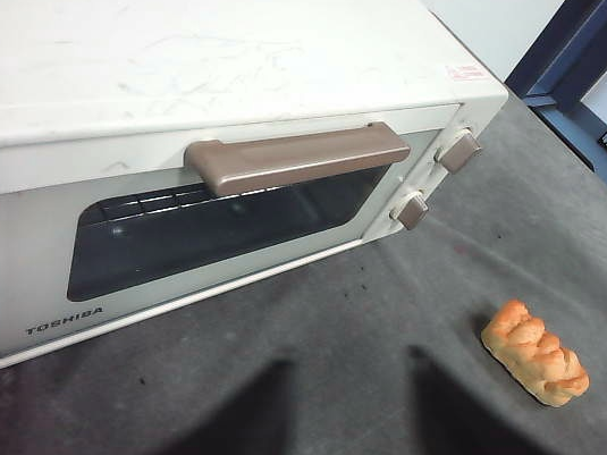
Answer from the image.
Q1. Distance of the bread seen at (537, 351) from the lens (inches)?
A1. 19.1

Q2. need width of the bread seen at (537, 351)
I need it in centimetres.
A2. 5.7

